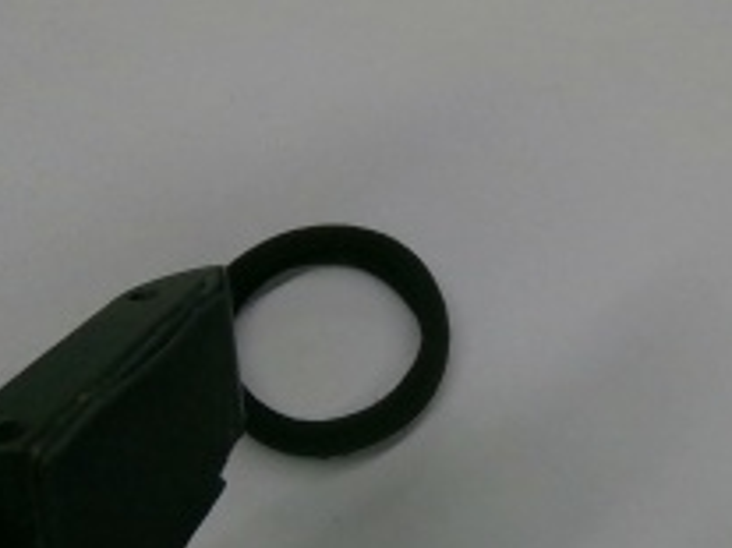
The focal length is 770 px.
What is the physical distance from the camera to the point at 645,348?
0.475ft

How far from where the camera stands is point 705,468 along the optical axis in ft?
0.429

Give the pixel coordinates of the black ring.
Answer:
[341, 341]

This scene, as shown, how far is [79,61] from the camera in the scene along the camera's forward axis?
19.6 centimetres

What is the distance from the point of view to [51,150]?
0.181m

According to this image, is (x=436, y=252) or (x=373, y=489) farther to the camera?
(x=436, y=252)

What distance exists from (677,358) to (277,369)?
0.076 meters

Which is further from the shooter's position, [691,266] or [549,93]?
[549,93]

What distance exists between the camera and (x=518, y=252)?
0.520 feet

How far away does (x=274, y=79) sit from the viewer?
0.190 m

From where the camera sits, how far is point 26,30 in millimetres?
204

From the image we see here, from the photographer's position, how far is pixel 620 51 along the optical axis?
19.1 cm

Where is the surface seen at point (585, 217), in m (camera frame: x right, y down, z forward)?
(0.048, -0.012, 0.162)

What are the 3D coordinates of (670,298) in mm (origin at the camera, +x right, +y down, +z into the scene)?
(62, 5, 150)

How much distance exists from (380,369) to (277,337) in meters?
0.021

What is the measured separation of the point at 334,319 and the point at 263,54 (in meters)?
0.078

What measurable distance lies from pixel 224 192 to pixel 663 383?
9.9 cm

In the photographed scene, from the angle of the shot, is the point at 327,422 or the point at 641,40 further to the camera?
the point at 641,40
